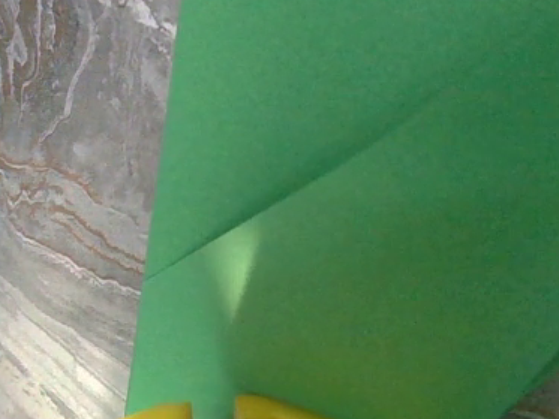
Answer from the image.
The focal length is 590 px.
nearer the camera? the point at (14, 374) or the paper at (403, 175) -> paper at (403, 175)
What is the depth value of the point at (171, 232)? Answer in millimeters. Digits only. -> 96
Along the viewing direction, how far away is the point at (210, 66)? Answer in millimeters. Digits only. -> 86
